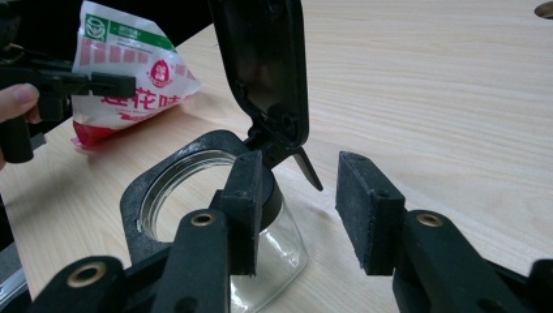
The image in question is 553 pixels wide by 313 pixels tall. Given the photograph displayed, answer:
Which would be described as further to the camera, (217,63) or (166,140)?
(217,63)

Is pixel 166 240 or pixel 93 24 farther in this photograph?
pixel 93 24

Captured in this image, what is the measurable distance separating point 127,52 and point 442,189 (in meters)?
0.308

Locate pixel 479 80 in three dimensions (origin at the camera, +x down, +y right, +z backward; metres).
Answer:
(-0.069, 0.185, -0.256)

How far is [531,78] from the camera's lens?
0.783 ft

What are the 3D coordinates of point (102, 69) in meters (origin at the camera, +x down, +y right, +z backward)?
(-0.087, -0.175, -0.283)

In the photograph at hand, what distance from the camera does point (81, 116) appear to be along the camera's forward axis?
309mm

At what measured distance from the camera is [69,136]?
16.74 inches

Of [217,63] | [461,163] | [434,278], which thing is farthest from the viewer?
[217,63]

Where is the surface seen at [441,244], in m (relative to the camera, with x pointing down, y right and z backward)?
(0.019, 0.036, -0.061)

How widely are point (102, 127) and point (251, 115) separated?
0.854 ft

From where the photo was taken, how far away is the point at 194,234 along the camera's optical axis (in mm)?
64

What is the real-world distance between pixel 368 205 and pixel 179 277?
0.049m

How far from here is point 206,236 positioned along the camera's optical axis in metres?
0.063

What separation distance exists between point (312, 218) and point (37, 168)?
15.51 inches

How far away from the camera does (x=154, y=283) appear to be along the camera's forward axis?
65 millimetres

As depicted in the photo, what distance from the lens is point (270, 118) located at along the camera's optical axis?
13.9 centimetres

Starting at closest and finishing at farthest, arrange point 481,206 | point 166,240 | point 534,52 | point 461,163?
1. point 481,206
2. point 461,163
3. point 166,240
4. point 534,52

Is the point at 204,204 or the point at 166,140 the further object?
the point at 166,140

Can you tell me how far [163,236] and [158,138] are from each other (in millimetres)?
150

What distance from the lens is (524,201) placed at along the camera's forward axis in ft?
0.564

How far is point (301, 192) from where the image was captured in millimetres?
225

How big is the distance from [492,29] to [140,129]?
0.431 metres
